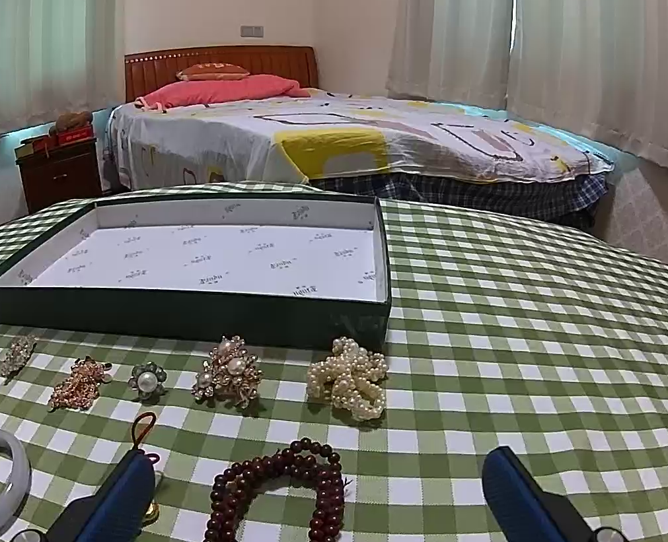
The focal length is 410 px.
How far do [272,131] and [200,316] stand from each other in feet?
1.63

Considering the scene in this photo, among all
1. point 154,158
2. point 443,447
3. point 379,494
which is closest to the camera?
point 379,494

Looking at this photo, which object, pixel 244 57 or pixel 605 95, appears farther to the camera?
pixel 244 57

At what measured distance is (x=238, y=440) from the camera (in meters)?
0.17

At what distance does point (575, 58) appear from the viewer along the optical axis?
1.27 m

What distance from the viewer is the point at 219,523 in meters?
0.13

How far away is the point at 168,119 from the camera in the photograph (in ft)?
3.67

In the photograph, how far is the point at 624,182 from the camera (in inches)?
52.33

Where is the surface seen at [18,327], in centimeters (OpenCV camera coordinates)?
(-24.8, 3.3, 24.7)

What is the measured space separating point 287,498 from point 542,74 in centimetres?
186.7

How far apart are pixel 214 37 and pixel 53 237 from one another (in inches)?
102.88

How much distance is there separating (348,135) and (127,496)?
0.68 meters

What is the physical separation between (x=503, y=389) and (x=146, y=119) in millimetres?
1589

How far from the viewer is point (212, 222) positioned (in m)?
0.42

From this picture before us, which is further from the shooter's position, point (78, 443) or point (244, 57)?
point (244, 57)

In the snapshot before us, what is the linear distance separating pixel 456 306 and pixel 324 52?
2.96 meters

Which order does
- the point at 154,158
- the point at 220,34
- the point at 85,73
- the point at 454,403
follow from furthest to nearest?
the point at 220,34
the point at 85,73
the point at 154,158
the point at 454,403

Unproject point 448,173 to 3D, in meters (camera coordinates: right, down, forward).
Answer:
(0.247, -0.218, 0.845)

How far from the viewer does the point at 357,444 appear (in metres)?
0.18

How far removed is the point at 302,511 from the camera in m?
0.14

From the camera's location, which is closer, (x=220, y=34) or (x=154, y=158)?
(x=154, y=158)

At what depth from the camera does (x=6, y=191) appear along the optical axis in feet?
6.08

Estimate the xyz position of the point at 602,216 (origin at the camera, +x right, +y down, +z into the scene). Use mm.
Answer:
(1139, -285, 1450)
